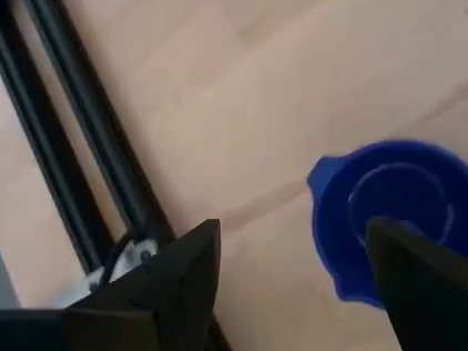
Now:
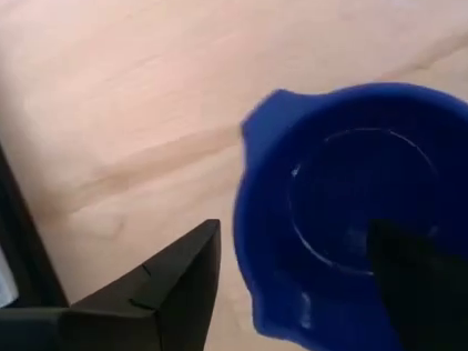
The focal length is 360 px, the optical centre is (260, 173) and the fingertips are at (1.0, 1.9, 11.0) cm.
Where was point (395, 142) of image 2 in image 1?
[410, 172]
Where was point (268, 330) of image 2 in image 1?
[348, 297]
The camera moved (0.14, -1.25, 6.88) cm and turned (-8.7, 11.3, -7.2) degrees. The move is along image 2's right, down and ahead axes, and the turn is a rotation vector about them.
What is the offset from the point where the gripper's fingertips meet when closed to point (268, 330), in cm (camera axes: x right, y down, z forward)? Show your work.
Match in image 1: (348, 297)
Lens distortion: small
With the camera's turn undone = (348, 297) rotated by (8.7, -11.3, 7.2) degrees = (262, 241)
Disparity in y = 241 - 330 = -89 px
Pixels from centre = 241 - 173 = 68 px
Depth = (focal length × move down - pixels from centre × move ahead) / disparity = (360 × (-1.25) - 68 × 6.88) / (-89) = (-450 - 467.84) / (-89) = -917.84 / (-89) = 10.3 cm
Right of the camera = (x - centre x) × depth / focal length = (268 - 260) × 10.3 / 360 = 0.2 cm
Down from the camera = (y - centre y) × depth / focal length = (330 - 173) × 10.3 / 360 = 4.5 cm
Offset = (right, down, depth) - fingertips = (0.2, 4.5, 10.3) - (1.0, 1.9, 11.0) = (-0.8, 2.6, -0.7) cm
If I closed now, would that point be between the fingertips? no
